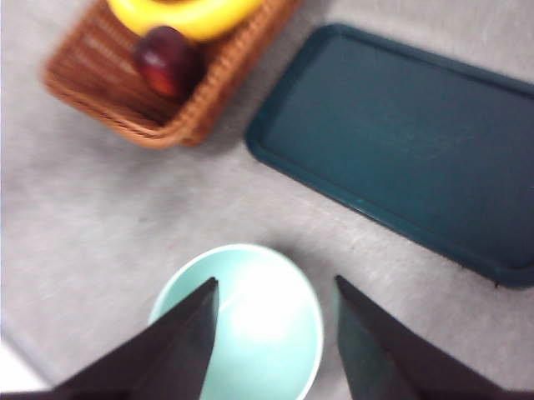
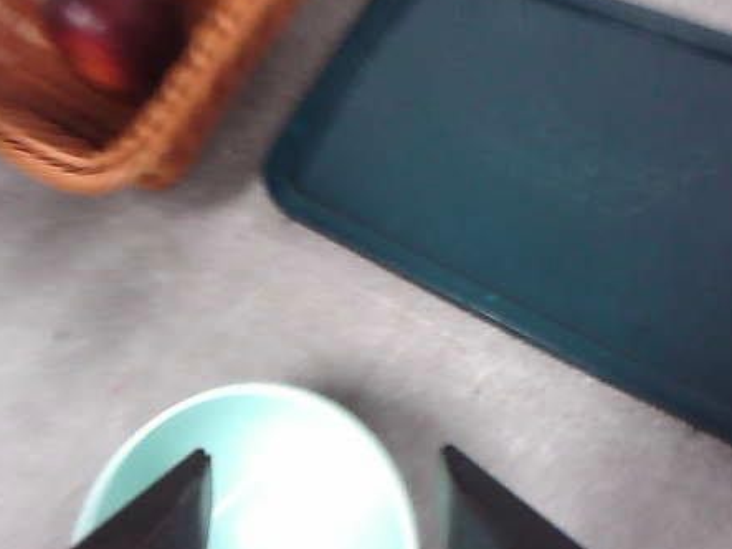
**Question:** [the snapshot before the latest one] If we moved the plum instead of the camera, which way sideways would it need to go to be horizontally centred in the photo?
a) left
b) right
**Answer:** b

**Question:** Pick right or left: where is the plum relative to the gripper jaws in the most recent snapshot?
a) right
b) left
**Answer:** b

